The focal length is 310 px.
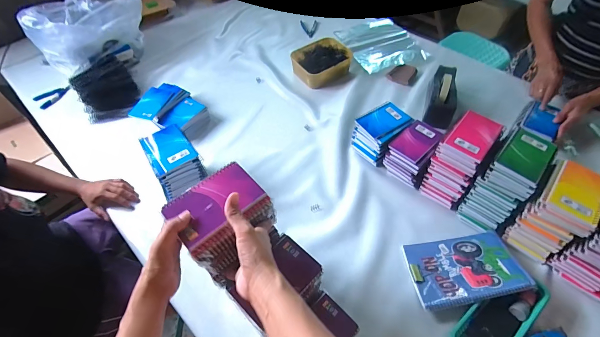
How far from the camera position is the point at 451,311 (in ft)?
2.128

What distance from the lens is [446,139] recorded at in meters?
0.694

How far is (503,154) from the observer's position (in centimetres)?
66.9

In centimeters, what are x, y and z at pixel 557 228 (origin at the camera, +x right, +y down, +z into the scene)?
(52.9, 12.3, 63.9)

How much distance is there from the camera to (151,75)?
48.74 inches

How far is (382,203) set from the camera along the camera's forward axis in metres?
0.848

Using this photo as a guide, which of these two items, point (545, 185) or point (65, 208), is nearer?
point (545, 185)

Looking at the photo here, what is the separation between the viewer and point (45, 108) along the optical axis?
3.861 ft

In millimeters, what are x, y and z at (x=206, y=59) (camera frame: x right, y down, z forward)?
(-397, -462, 1320)

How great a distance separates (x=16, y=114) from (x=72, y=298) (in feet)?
3.217

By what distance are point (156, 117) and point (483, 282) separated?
1001 millimetres

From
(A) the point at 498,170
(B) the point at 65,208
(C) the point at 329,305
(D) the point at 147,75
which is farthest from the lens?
(B) the point at 65,208

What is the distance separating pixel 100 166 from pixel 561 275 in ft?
4.258

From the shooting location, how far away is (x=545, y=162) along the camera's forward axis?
2.132 ft

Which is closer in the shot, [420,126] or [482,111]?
[420,126]

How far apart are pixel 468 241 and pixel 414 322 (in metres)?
0.242

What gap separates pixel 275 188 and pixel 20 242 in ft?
1.924

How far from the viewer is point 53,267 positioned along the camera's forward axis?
75.3 centimetres

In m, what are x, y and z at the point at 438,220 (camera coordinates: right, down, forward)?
(0.360, 0.134, 0.807)

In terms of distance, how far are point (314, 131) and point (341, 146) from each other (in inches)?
4.17

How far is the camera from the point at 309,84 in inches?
45.57

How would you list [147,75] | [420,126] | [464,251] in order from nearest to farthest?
1. [464,251]
2. [420,126]
3. [147,75]
